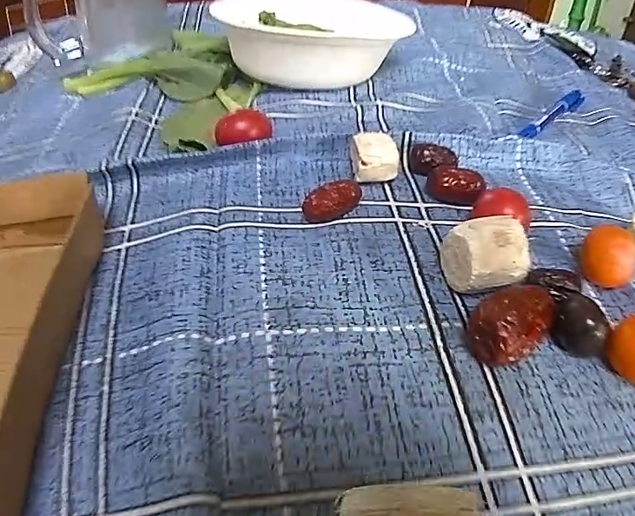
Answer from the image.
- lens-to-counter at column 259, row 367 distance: 8 inches
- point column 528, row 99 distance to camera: 16 inches
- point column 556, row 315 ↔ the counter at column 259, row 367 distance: 5 inches
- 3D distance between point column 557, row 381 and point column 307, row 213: 6 inches
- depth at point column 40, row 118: 15 inches
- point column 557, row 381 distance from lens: 8 inches
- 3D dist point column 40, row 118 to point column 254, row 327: 12 inches
